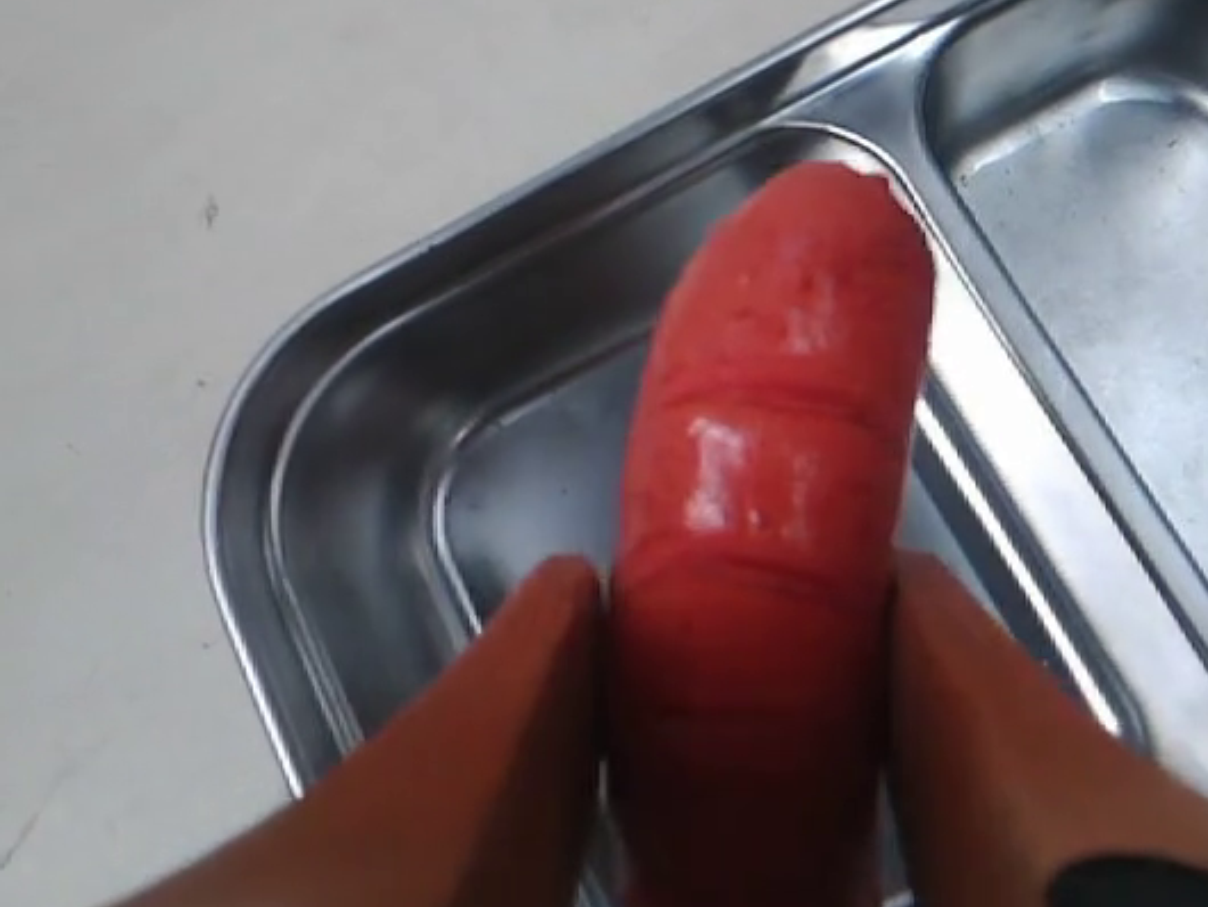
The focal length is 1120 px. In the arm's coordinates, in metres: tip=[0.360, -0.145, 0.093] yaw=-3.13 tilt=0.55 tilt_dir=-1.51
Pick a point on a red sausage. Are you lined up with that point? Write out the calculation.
Red sausage: pixel (771, 425)
Where the gripper would land: (742, 644)
Gap right in the picture ≈ 0.003 m
Gap up in the picture ≈ 0.022 m
Picture right, in the arm's axes = (cos(yaw), sin(yaw)) = (cos(-3.13), sin(-3.13)) = (-1.000, -0.012)
Picture up, in the arm's axes = (-sin(yaw), cos(yaw)) = (0.012, -1.000)
Move = gap right * picture right + gap up * picture up = 0.003 * (-1.000, -0.012) + 0.022 * (0.012, -1.000) = (-0.003, -0.022) m
New position = tip + move = (0.360, -0.145) + (-0.003, -0.022) = (0.357, -0.167) m
Distance to move = sqrt((-0.003)^2 + (-0.022)^2) = 0.022 m
Lined up (within 0.02 m)? 0.022 >= 0.02, so no
